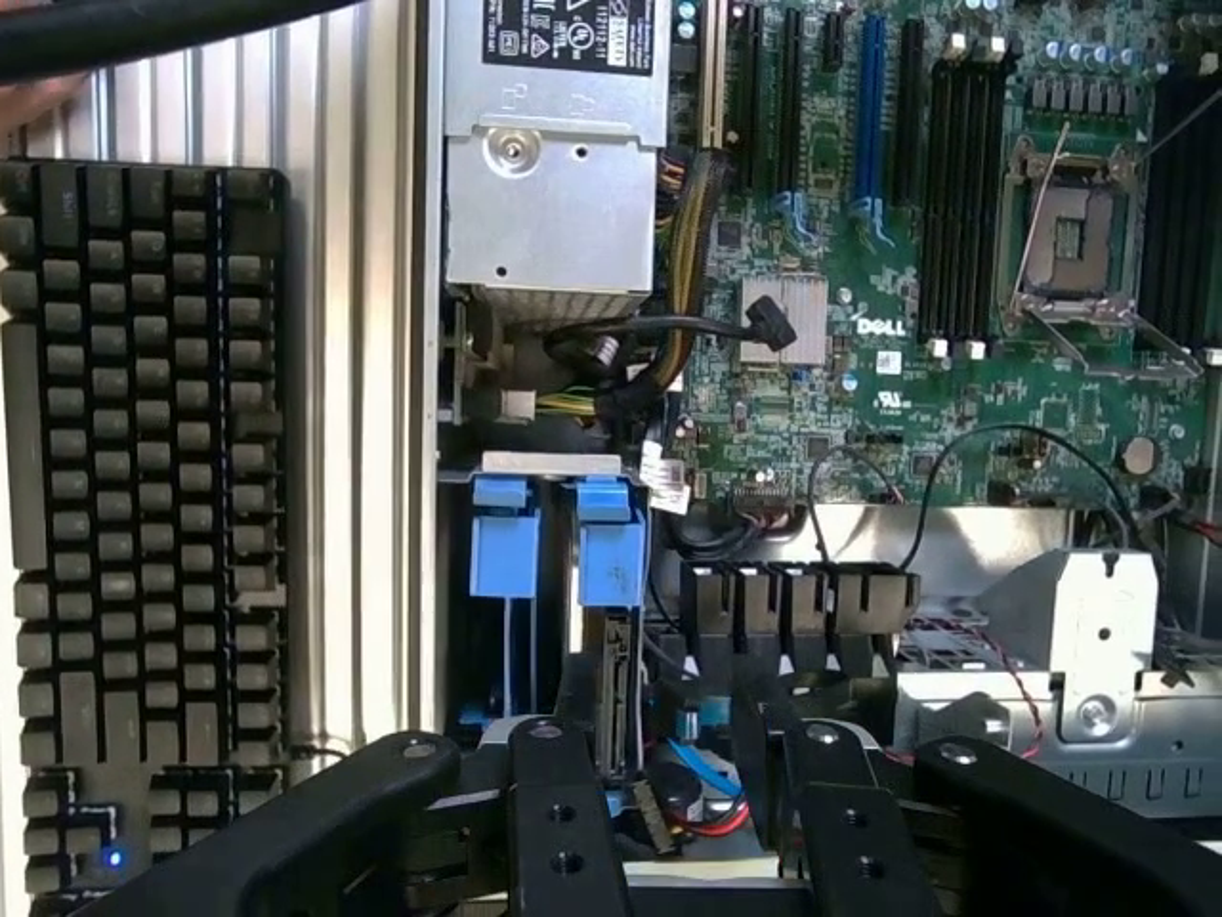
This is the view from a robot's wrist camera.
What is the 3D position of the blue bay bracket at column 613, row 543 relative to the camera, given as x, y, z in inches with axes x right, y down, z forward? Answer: (0.0, 1.0, 9.6)
